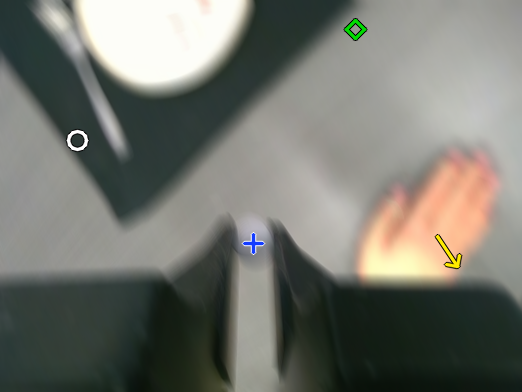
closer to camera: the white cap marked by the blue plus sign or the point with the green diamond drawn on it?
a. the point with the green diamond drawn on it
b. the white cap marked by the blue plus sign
b.

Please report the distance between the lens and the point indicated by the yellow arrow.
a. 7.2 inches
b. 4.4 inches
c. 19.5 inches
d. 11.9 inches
d.

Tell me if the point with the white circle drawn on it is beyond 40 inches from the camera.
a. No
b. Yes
a.

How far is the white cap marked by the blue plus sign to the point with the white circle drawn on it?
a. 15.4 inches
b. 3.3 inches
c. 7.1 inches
a.

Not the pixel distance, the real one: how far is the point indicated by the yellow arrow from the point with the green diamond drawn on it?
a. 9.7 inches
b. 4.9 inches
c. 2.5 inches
a.

